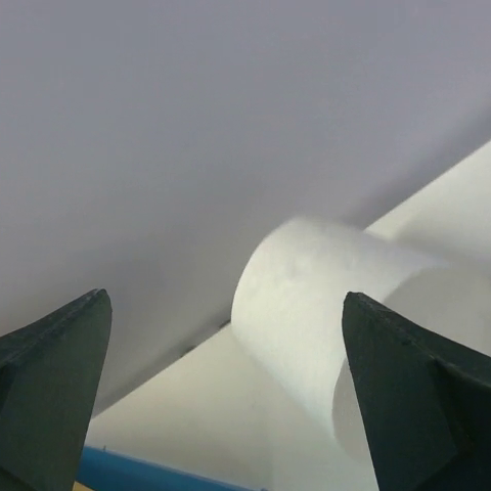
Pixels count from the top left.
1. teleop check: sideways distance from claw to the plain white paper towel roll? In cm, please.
4.7 cm right
